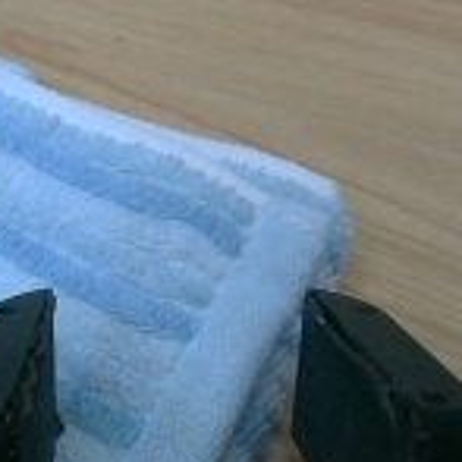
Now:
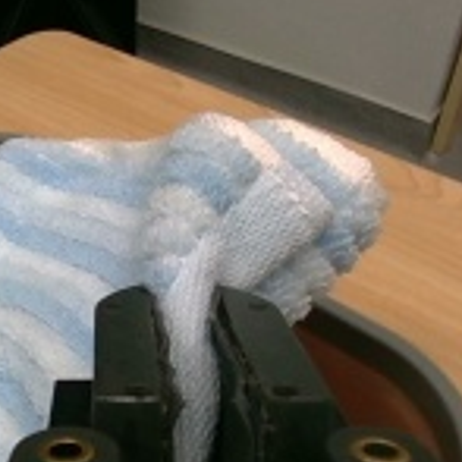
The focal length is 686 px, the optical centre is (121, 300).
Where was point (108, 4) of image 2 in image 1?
out of view
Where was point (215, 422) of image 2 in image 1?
on the gripper
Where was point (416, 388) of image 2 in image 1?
out of view
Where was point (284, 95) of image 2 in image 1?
out of view
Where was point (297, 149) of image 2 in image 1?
moved
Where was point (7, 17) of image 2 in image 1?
out of view
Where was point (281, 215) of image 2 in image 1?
moved
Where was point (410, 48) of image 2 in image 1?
out of view
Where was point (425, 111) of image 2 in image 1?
out of view
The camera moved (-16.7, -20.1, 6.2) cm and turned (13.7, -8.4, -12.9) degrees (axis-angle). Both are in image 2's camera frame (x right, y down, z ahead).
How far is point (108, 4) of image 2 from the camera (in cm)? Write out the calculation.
Match in image 1: out of view, so can't triangulate
Estimated depth: about 132.1 cm
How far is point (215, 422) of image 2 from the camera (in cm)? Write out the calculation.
Match in image 1: it moves with the camera, so can't triangulate
Estimated depth: about 9.1 cm
